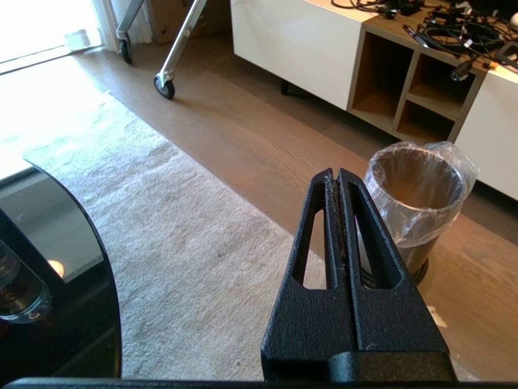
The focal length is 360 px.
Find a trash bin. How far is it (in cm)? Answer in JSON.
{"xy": [421, 176], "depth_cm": 83.0}
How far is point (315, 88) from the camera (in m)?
1.308
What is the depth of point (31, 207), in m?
0.455
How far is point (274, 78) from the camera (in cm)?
161.0
